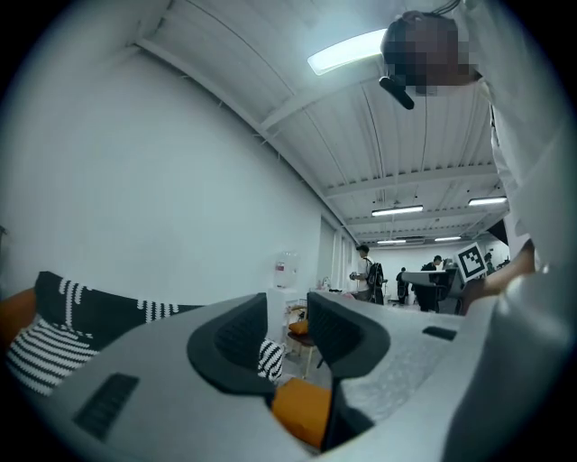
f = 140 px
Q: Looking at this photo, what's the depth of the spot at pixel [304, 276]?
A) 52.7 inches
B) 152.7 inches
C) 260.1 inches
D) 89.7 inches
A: D
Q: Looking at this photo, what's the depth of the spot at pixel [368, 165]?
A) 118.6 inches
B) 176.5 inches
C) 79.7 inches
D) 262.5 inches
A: C
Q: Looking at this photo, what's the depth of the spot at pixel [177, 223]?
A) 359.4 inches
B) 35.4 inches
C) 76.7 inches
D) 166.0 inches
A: B
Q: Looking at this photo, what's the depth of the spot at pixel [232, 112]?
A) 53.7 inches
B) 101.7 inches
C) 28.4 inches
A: A
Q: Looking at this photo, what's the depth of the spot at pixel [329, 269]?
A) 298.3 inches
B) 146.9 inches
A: B
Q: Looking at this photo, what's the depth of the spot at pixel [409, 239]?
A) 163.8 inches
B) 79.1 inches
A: A
